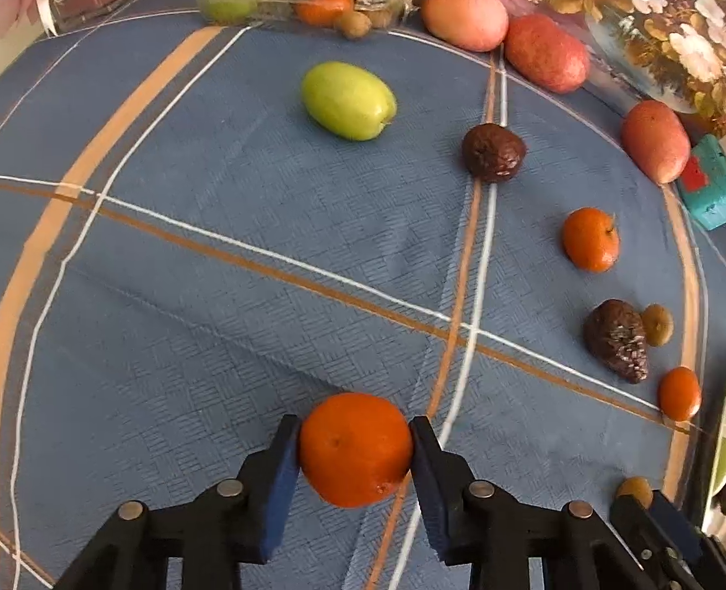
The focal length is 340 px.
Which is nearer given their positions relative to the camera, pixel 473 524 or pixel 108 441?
pixel 473 524

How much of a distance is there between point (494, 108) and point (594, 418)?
203mm

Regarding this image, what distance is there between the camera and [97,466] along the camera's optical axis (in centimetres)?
10.0

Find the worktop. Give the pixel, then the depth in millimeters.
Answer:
(191, 299), 131 millimeters

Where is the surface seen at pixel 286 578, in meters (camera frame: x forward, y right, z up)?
(0.100, -0.031, -0.114)

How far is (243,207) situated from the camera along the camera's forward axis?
0.148 meters

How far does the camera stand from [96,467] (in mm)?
100

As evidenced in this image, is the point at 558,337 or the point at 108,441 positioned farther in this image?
the point at 558,337

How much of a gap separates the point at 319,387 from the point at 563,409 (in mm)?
121

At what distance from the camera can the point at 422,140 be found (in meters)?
0.177

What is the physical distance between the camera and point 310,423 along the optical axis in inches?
3.94

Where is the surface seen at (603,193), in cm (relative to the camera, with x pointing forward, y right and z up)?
(19.2, 17.2, 7.8)

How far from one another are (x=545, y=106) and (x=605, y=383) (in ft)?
0.690

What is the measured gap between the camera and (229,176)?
152 mm

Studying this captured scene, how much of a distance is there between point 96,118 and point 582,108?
0.395 meters

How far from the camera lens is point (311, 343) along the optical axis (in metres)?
0.134

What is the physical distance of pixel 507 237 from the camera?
16.6 centimetres

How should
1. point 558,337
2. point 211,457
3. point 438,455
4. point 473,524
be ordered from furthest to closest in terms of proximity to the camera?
point 558,337 → point 211,457 → point 438,455 → point 473,524
